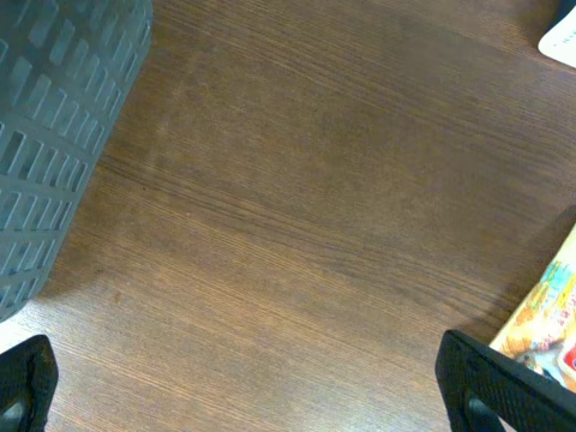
| gripper approach distance the packet (millimeters) | 210 |
| the packet L/R of the jaws | right |
